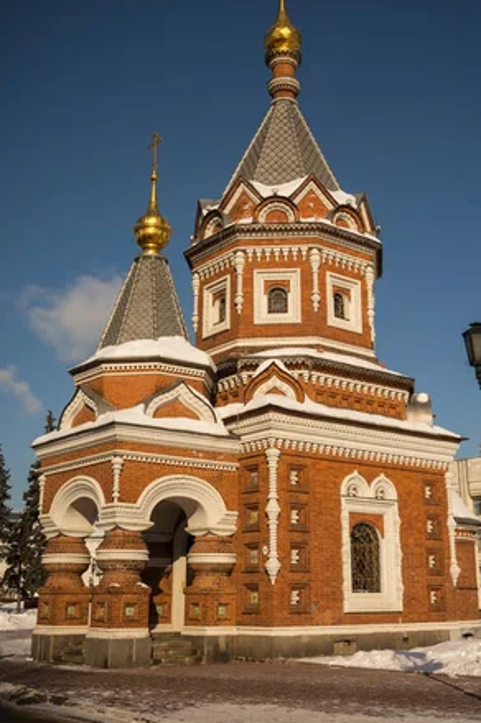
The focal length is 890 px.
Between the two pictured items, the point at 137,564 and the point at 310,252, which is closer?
the point at 137,564

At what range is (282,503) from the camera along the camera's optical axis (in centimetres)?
1992

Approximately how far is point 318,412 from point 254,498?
2521 millimetres

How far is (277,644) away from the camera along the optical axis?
19229mm

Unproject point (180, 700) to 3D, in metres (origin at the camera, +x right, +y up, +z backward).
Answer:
(-0.80, -4.56, -12.22)

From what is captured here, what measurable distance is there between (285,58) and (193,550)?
15.9 metres

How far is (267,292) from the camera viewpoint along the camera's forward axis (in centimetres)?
2410

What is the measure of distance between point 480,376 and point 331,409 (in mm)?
10027

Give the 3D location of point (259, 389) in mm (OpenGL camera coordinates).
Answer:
(465, -678, -21725)

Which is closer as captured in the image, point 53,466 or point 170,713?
point 170,713

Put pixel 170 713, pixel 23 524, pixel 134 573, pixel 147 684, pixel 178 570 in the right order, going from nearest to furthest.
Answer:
pixel 170 713 → pixel 147 684 → pixel 134 573 → pixel 178 570 → pixel 23 524

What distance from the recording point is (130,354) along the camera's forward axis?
2110 cm

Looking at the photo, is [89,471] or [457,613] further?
[457,613]

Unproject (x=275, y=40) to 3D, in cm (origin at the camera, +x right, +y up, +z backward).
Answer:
(111, 1011, -2751)

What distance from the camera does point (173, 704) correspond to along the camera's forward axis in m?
11.9

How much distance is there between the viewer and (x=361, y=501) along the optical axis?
21630mm

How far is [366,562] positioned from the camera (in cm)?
2179

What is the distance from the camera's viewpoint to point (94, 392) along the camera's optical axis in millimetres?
20681

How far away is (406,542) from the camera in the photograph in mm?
22521

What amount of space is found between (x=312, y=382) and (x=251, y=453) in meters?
2.98

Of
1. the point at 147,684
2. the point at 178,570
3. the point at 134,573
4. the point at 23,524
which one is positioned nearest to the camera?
the point at 147,684

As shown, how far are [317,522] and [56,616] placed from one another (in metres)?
6.09

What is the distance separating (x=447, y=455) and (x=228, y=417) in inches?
267
